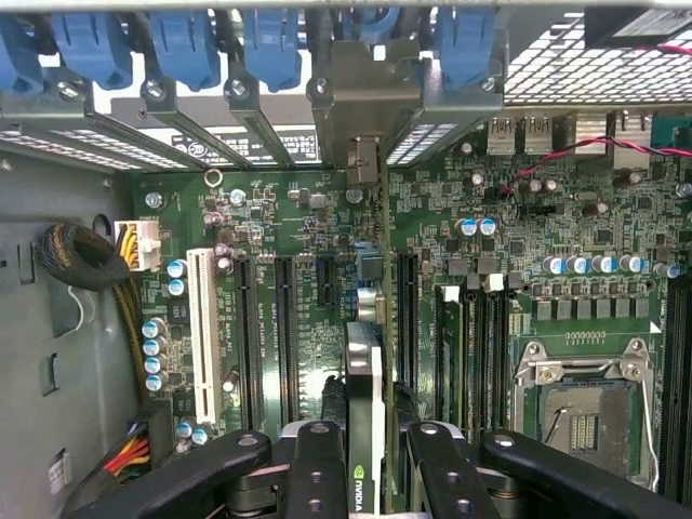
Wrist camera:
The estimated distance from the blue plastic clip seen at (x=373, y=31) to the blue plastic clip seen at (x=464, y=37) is 0.020 m.
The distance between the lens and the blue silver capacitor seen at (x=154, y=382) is 0.213 m.
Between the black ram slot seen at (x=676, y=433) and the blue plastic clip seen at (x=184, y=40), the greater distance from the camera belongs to the black ram slot.
